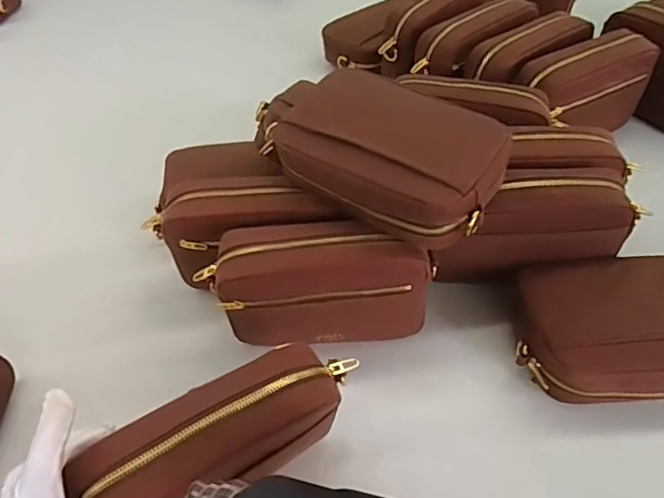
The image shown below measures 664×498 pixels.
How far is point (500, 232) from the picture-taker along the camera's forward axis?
47.2cm

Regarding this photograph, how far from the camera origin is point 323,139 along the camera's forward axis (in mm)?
465

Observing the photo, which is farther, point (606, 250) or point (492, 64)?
point (492, 64)

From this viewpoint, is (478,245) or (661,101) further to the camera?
(661,101)

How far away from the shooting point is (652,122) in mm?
694

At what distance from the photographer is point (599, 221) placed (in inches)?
18.47

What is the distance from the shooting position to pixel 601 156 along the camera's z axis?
1.654ft

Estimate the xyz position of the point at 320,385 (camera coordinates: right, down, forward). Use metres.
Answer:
(-0.008, 0.099, 0.385)

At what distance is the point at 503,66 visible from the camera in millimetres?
629

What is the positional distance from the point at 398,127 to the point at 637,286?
0.260 metres

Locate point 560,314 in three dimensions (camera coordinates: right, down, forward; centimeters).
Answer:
(20.0, 5.8, 46.8)

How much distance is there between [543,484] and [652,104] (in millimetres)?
508

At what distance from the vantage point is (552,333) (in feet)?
1.503

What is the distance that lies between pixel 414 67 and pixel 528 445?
18.21 inches

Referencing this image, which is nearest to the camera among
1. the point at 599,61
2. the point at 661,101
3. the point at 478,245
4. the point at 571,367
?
the point at 571,367

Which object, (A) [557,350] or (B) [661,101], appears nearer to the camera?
(A) [557,350]

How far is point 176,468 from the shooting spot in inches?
13.22

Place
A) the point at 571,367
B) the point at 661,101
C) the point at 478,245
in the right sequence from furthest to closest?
the point at 661,101 → the point at 478,245 → the point at 571,367

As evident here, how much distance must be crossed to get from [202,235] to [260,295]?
98 millimetres

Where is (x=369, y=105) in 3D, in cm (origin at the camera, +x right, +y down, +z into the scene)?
(3.4, -12.8, 47.1)

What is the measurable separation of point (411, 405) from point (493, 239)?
0.170 m

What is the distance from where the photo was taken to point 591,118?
63.7 cm

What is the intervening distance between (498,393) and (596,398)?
8.4 centimetres
